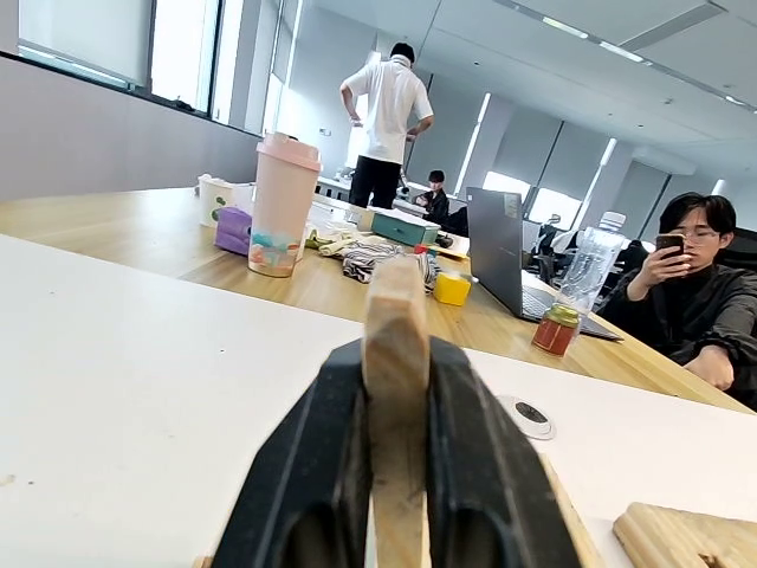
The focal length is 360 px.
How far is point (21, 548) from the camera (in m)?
0.128
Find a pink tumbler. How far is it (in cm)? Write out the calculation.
Pixel: (286, 201)
Edge pixels: (253, 202), (310, 208)
Span in the image = sqrt((310 - 253)^2 + (208 - 202)^2) = 57 px
Real span: about 7.3 cm
Depth = focal length * real span / span in the image = 360 * 7.3 / 57 = 46.1 cm
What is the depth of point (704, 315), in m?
1.001
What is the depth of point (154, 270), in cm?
40.0
